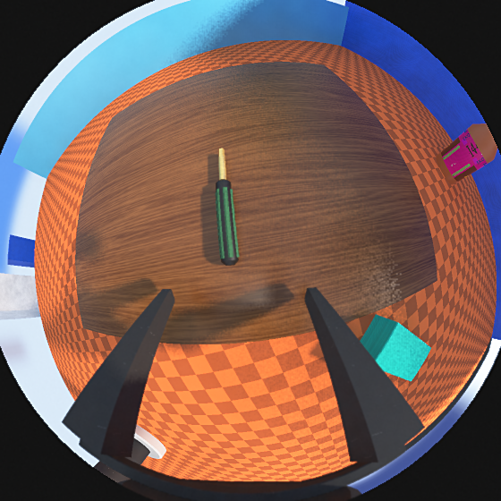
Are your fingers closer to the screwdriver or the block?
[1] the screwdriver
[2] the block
1

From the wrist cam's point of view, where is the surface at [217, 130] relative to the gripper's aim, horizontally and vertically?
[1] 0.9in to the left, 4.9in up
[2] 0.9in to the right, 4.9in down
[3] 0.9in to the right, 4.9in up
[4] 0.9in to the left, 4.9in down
1

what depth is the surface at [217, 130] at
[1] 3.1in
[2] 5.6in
2

